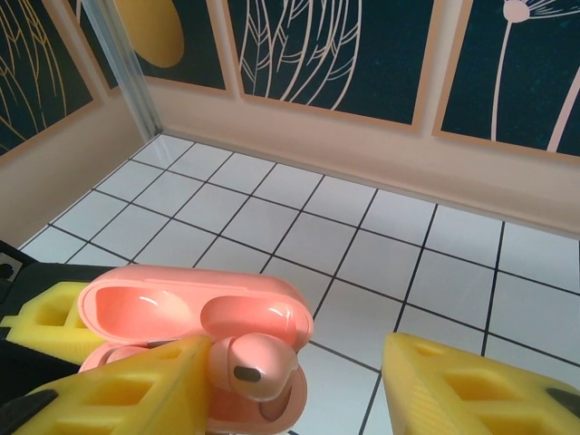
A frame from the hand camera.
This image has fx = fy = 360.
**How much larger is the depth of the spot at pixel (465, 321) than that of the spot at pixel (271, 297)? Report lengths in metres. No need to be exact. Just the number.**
0.35

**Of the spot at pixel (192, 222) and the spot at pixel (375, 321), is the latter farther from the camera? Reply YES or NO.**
NO

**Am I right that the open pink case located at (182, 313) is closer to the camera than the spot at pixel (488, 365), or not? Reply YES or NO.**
NO

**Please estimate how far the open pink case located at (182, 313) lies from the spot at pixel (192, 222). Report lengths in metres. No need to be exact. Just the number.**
0.53

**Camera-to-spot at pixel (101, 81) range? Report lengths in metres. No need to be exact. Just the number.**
0.71

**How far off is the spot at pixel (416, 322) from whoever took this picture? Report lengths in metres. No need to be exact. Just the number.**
0.45

